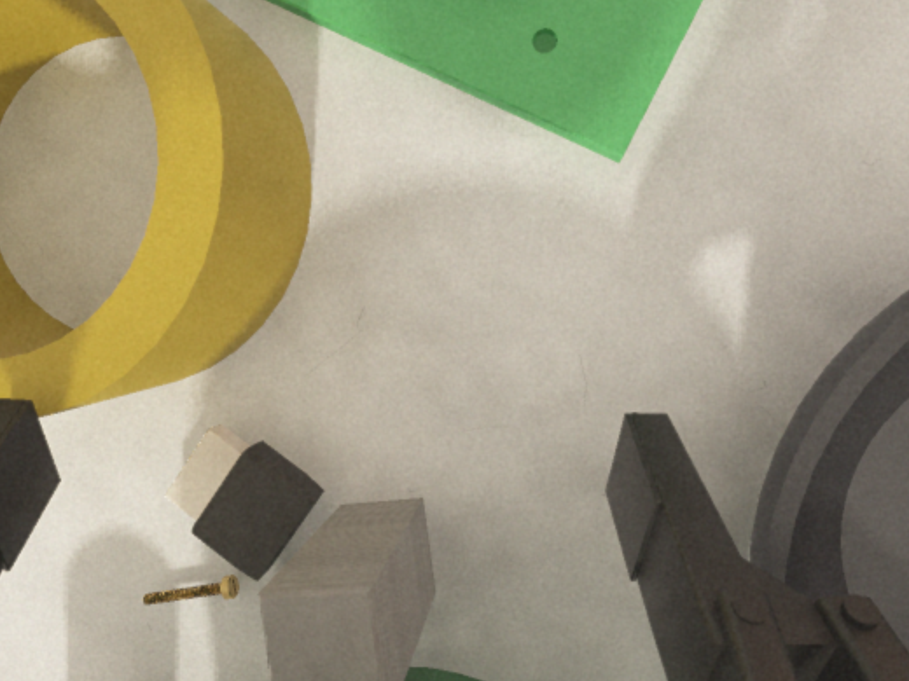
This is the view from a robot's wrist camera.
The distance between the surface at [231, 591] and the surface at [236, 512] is 0.02 meters.
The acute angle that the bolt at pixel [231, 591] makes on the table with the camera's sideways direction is 12°.
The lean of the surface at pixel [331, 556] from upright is 0°.
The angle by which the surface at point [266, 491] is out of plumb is 90°.
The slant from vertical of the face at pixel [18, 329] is 0°.
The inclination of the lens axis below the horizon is 81°.
